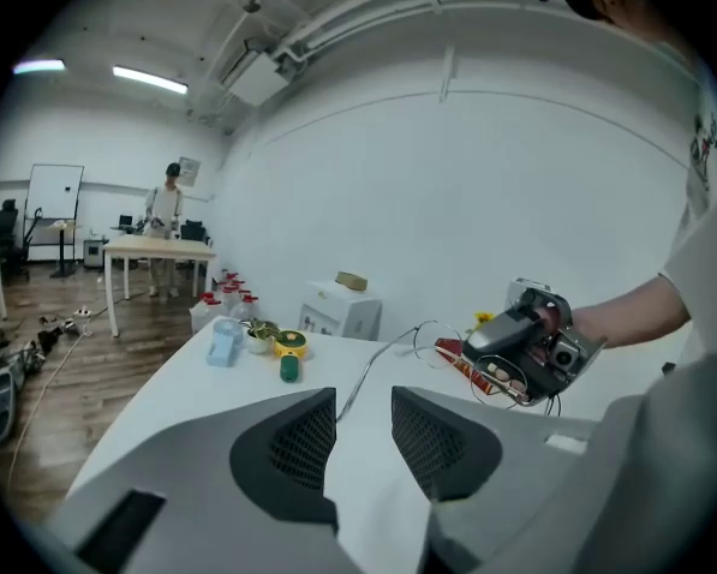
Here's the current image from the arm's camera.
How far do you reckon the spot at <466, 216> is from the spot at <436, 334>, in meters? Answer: Approximately 0.619 meters.
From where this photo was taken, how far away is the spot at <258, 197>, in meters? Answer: Approximately 1.982 meters.
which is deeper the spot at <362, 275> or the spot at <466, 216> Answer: The spot at <362, 275>.
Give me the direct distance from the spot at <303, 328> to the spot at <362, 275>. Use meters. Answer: Approximately 0.474 meters.
